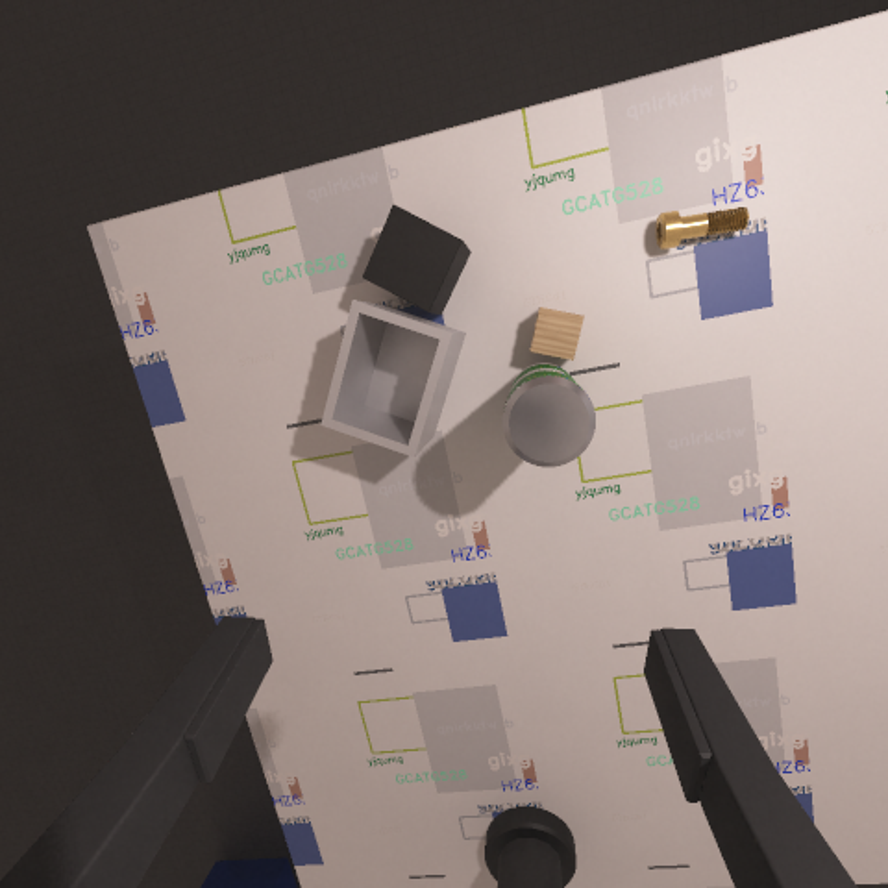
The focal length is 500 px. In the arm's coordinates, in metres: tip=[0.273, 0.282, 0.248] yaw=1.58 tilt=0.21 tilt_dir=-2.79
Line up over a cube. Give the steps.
Cube: at (417, 261)
Spot straight below the gripper: (510, 414)
Gap right in the image ≈ -0.065 m
Gap up in the image ≈ 0.115 m
Image right, in the arm's axes = (cos(yaw), sin(yaw)) = (cos(1.58), sin(1.58)) = (-0.009, 1.000)
Image up, in the arm's axes = (-sin(yaw), cos(yaw)) = (-1.000, -0.009)
Move = gap right × image right + gap up × image up = -0.065 × (-0.009, 1.000) + 0.115 × (-1.000, -0.009) = (-0.114, -0.066) m
Target = tip + move = (0.273, 0.282) + (-0.114, -0.066) = (0.159, 0.216) m
Distance to move = √((-0.114)² + (-0.066)²) = 0.132 m
Lined up before the move (within 0.02 m)? 0.132 ≥ 0.02, so no
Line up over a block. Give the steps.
Block: at (557, 333)
Spot straight below the gripper: (510, 414)
Gap right in the image ≈ 0.035 m
Gap up in the image ≈ 0.066 m
Image right, in the arm's axes = (cos(yaw), sin(yaw)) = (cos(1.58), sin(1.58)) = (-0.009, 1.000)
Image up, in the arm's axes = (-sin(yaw), cos(yaw)) = (-1.000, -0.009)
Move = gap right × image right + gap up × image up = 0.035 × (-0.009, 1.000) + 0.066 × (-1.000, -0.009) = (-0.066, 0.034) m
Target = tip + move = (0.273, 0.282) + (-0.066, 0.034) = (0.207, 0.316) m
Distance to move = √((-0.066)² + 0.034²) = 0.074 m
Lined up before the move (within 0.02 m)? 0.074 ≥ 0.02, so no
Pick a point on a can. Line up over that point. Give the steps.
Can: at (548, 417)
Spot straight below the gripper: (510, 414)
Gap right in the image ≈ 0.026 m
Gap up in the image ≈ 0.021 m
Image right, in the arm's axes = (cos(yaw), sin(yaw)) = (cos(1.58), sin(1.58)) = (-0.009, 1.000)
Image up, in the arm's axes = (-sin(yaw), cos(yaw)) = (-1.000, -0.009)
Move = gap right × image right + gap up × image up = 0.026 × (-0.009, 1.000) + 0.021 × (-1.000, -0.009) = (-0.021, 0.026) m
Target = tip + move = (0.273, 0.282) + (-0.021, 0.026) = (0.252, 0.308) m
Distance to move = √((-0.021)² + 0.026²) = 0.033 m
Lined up before the move (within 0.02 m)? 0.033 ≥ 0.02, so no
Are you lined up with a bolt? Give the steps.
Bolt: at (698, 224)
Spot straight below the gripper: (510, 414)
Gap right in the image ≈ 0.130 m
Gap up in the image ≈ 0.142 m
Image right, in the arm's axes = (cos(yaw), sin(yaw)) = (cos(1.58), sin(1.58)) = (-0.009, 1.000)
Image up, in the arm's axes = (-sin(yaw), cos(yaw)) = (-1.000, -0.009)
Move = gap right × image right + gap up × image up = 0.130 × (-0.009, 1.000) + 0.142 × (-1.000, -0.009) = (-0.143, 0.129) m
Target = tip + move = (0.273, 0.282) + (-0.143, 0.129) = (0.130, 0.411) m
Distance to move = √((-0.143)² + 0.129²) = 0.193 m
Lined up (within 0.02 m)? 0.193 ≥ 0.02, so no
